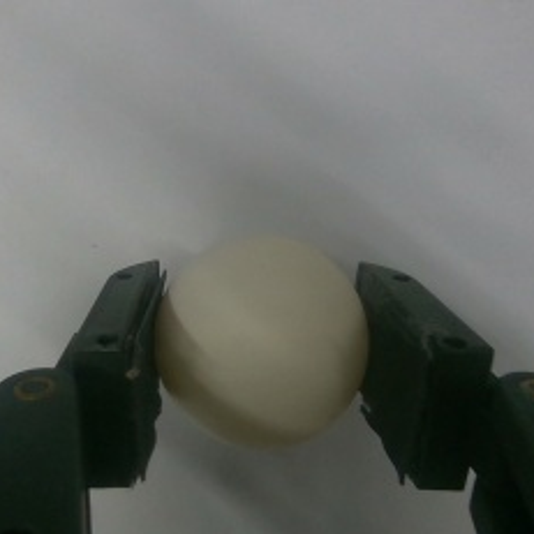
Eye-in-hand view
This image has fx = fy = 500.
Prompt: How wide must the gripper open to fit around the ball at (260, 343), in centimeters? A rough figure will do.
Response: 4 cm

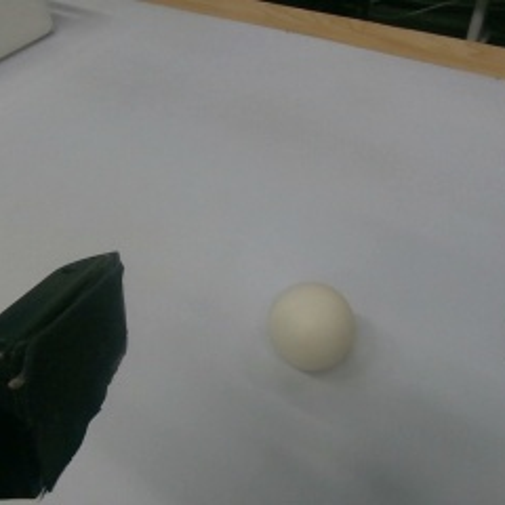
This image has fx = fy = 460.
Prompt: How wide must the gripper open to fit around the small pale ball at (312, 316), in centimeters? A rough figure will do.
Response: 4 cm

